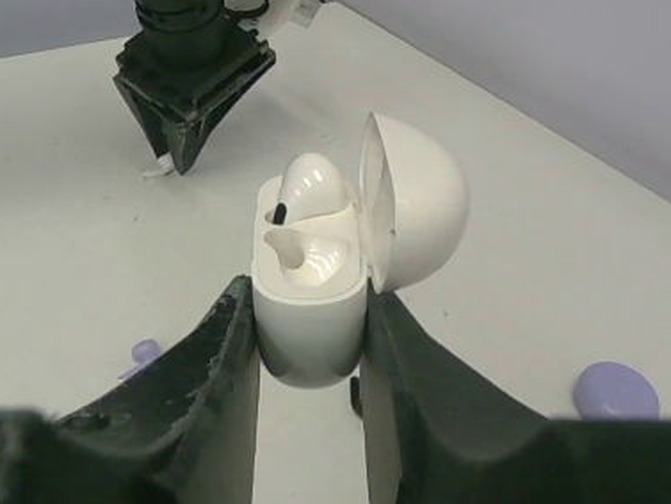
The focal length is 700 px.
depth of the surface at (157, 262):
481 mm
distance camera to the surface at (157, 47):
461 mm
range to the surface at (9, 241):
475 mm
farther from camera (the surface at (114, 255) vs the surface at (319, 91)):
The surface at (319, 91)
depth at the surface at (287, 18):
514 mm
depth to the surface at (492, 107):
731 mm
